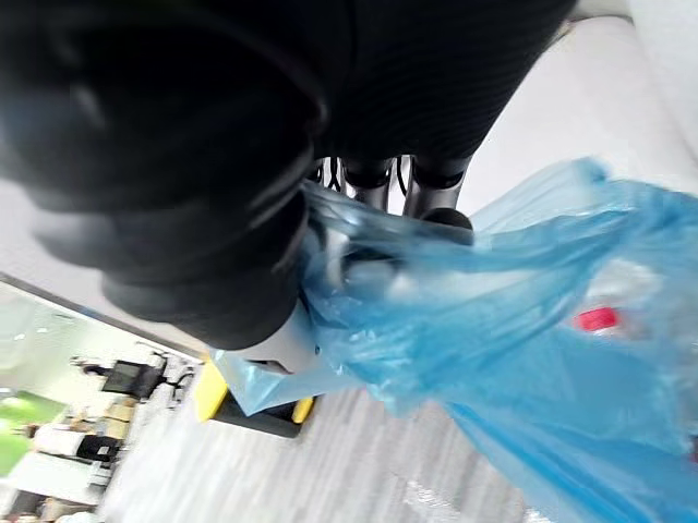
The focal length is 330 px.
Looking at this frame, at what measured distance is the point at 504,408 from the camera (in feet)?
0.418

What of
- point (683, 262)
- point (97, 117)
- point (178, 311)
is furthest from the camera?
point (683, 262)

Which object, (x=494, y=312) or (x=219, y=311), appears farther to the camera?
(x=494, y=312)

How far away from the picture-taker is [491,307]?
11.5 centimetres

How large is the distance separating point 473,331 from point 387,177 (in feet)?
0.218

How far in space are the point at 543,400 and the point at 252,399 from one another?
121 millimetres

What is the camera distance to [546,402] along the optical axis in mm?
130

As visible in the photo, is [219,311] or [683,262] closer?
[219,311]

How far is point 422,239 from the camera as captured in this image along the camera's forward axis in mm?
111

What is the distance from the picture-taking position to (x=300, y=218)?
0.238 feet

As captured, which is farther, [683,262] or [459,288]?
[683,262]

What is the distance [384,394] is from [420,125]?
0.092 metres

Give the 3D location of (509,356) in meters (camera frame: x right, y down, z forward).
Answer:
(0.064, 0.031, 0.123)

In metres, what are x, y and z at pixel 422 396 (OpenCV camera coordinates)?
(0.031, 0.045, 0.121)

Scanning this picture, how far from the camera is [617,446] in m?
0.131

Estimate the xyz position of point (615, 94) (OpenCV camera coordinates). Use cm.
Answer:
(31.3, -20.5, 36.3)

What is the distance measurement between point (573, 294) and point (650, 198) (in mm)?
84

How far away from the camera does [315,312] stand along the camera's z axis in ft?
0.367

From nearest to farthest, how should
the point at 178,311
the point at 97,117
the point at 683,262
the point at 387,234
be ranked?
the point at 97,117, the point at 178,311, the point at 387,234, the point at 683,262

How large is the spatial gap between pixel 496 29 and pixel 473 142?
0.123 feet

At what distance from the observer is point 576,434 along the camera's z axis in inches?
5.24

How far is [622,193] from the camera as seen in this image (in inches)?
6.77

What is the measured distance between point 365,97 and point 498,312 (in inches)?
3.45
